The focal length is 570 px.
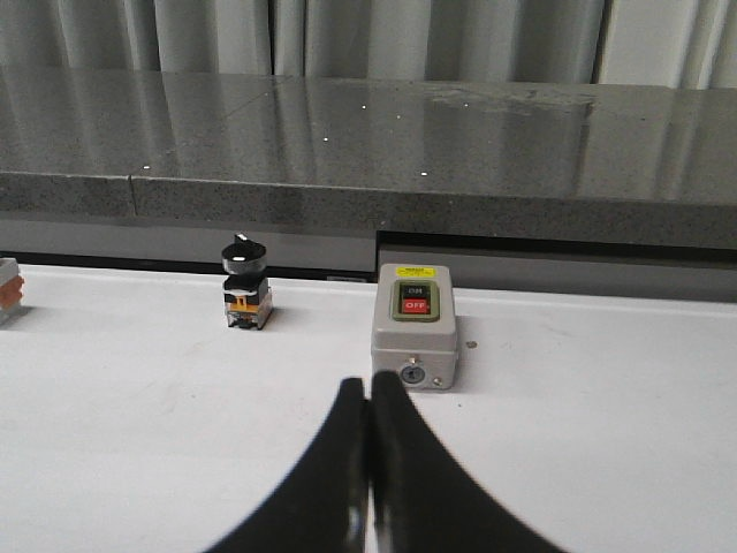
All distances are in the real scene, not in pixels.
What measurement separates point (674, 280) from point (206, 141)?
489mm

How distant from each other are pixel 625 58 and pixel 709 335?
2.270 ft

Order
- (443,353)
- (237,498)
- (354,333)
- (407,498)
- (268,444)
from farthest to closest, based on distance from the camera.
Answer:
1. (354,333)
2. (443,353)
3. (268,444)
4. (237,498)
5. (407,498)

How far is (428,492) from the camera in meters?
0.072

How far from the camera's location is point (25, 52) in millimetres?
1099

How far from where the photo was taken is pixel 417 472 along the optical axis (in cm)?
7.7

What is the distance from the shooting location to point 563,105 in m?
0.838

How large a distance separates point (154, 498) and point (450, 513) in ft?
0.966

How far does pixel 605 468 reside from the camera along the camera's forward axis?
1.107ft

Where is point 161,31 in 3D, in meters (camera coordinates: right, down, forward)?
(-0.367, -0.418, 1.033)

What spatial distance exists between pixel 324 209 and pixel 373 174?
0.063 meters

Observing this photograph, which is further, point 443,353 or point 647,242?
point 647,242

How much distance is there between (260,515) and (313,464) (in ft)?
0.043

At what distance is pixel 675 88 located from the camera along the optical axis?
985 millimetres

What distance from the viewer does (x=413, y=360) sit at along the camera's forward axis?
0.383 meters

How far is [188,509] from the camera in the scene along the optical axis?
309 millimetres

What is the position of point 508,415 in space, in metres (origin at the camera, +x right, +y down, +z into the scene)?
(0.095, 0.101, 0.377)

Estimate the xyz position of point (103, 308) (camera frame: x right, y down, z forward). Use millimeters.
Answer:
(-226, 39, 493)

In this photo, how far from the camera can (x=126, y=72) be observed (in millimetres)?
1048

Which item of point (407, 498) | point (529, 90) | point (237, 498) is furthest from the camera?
point (529, 90)

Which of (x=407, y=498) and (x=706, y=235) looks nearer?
(x=407, y=498)

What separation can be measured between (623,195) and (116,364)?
0.427m

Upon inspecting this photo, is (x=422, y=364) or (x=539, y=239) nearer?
(x=422, y=364)
